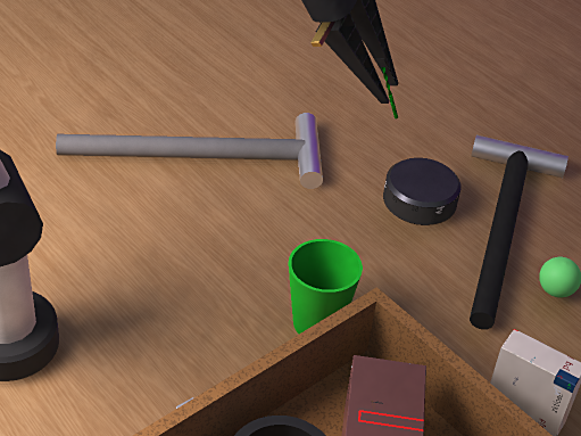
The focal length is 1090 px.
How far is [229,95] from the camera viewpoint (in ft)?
4.568

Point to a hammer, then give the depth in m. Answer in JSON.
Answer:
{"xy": [505, 215], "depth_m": 1.222}

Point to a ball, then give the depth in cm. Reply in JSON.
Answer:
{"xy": [559, 277], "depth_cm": 114.2}

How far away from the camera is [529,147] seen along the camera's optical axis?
1.315m

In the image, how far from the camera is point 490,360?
1.100 meters

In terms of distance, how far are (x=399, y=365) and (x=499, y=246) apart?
0.261 meters

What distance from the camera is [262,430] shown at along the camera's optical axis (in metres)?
0.961

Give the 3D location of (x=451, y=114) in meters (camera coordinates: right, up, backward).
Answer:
(0.205, 0.132, -1.394)

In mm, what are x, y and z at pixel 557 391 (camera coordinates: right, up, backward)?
(239, -155, -991)

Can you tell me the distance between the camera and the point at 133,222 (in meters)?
1.209

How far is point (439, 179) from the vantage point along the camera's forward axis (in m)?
1.245

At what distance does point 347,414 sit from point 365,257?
286 millimetres

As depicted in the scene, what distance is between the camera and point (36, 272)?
1.143 m

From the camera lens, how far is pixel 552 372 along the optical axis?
0.983m
